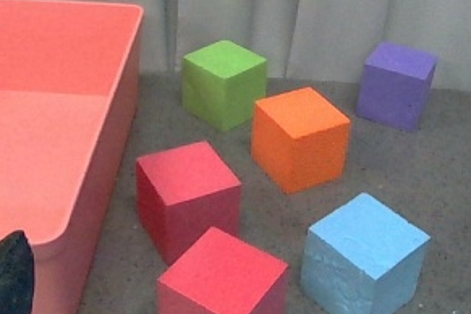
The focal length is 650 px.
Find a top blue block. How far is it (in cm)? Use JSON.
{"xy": [374, 238], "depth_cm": 42.7}
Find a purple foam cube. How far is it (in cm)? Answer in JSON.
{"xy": [398, 72], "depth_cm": 62.9}
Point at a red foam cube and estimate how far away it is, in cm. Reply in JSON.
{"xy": [186, 190], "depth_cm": 45.9}
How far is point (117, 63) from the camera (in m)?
0.65
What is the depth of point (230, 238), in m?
0.42
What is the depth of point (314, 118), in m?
0.55
